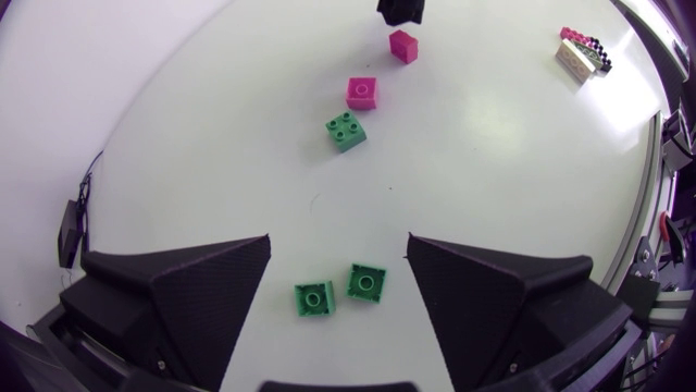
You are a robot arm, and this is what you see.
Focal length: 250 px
foreground pick, the spot at (276, 60) vs the spot at (420, 32): The spot at (420, 32)
estimated 3D distance, the spot at (296, 197) to the spot at (140, 167): 35.5 cm
estimated depth of the spot at (296, 197): 26.1 cm
more remote of the spot at (297, 171) and the spot at (140, 167): The spot at (140, 167)
lens-to-spot at (301, 60) distance: 32.2 cm
the spot at (539, 135) depth estimate: 20.6 cm
